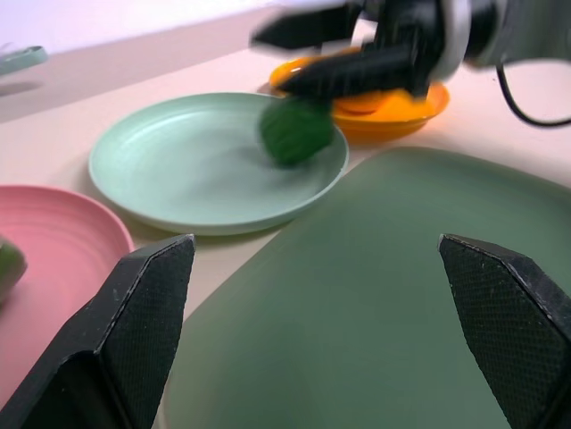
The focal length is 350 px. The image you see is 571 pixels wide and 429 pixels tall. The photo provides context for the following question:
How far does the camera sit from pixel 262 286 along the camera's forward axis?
0.660 ft

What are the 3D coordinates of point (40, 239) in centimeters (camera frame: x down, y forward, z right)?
(1.5, 21.9, -15.6)

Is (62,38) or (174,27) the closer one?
(62,38)

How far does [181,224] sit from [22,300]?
93 millimetres

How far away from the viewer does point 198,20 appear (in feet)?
2.368

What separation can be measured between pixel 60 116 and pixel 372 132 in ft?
1.085

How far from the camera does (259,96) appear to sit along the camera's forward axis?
1.150 feet

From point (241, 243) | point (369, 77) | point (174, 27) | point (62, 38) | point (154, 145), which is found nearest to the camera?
point (369, 77)

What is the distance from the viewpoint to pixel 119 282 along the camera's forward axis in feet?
0.225

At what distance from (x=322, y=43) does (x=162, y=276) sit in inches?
8.96

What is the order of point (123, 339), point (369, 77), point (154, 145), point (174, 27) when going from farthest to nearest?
point (174, 27), point (154, 145), point (369, 77), point (123, 339)

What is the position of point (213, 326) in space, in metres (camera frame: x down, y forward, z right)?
(0.057, 0.181, -0.038)

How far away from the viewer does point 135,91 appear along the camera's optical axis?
1.413ft

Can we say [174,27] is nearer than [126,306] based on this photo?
No

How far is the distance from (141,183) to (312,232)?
0.139 meters

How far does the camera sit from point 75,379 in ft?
0.180

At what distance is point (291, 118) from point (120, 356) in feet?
0.749

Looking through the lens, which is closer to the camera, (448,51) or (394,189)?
(448,51)

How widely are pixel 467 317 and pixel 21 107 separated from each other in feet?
1.607

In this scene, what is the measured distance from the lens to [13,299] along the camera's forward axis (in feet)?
0.619

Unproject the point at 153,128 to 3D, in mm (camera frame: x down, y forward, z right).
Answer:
(-82, 329, -126)

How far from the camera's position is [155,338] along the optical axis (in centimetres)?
7.3

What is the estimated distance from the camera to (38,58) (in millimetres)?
396
